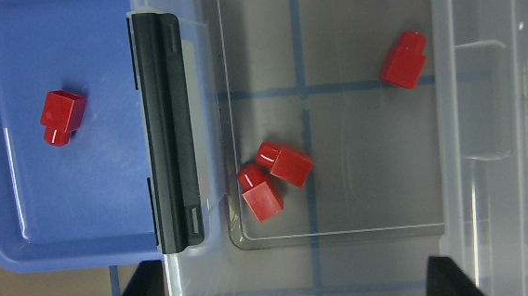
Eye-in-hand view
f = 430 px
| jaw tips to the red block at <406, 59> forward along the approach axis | 11 in |
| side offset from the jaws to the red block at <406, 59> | right by 5 in |
